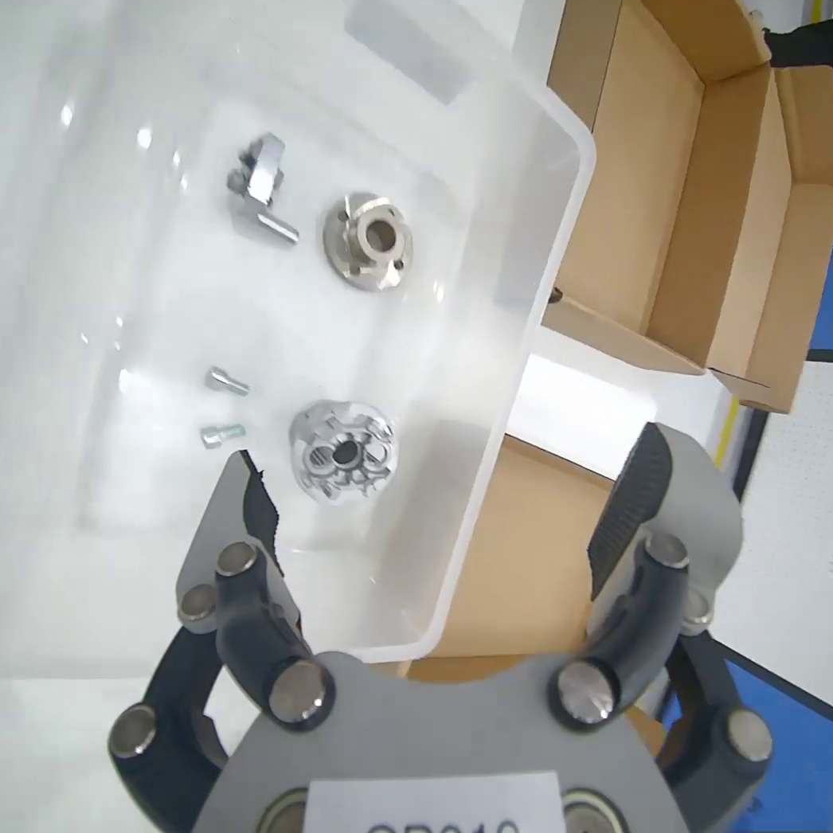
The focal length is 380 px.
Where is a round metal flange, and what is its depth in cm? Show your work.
Pixel: (366, 238)
Edges: (323, 241), (412, 241)
Size in pixels = 412 − 323 = 89 px
Real size ≈ 5.3 cm
Distance from the camera = focal length × real size ÷ size in pixels = 380 × 5.3 ÷ 89 = 22.6 cm
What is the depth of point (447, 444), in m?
0.237
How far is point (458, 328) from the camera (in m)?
0.264
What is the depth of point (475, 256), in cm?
26.0
